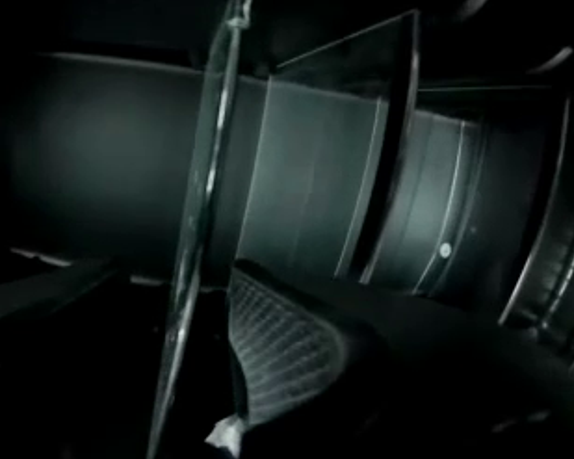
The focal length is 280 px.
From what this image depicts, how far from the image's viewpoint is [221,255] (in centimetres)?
36.7

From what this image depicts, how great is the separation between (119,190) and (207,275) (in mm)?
159

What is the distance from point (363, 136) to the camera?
36.2 centimetres

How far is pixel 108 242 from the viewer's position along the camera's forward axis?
1.036 feet

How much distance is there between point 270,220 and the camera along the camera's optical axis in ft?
1.204

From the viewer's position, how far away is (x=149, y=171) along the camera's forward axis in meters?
0.296

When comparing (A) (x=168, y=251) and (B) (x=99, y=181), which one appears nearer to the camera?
(B) (x=99, y=181)

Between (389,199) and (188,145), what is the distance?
0.245 meters

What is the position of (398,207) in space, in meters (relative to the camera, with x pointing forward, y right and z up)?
(0.434, 0.161, 0.026)

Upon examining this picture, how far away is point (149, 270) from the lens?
34.8 cm

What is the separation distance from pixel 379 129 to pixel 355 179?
71 mm

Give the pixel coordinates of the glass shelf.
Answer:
(208, 144)

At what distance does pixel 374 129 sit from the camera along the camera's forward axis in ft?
1.192

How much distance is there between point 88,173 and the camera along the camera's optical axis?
0.273 meters

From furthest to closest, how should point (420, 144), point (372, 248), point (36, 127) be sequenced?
point (420, 144) > point (36, 127) > point (372, 248)

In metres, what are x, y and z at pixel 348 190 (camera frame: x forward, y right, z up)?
(0.386, 0.080, 0.048)

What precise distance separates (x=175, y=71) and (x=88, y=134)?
0.131m
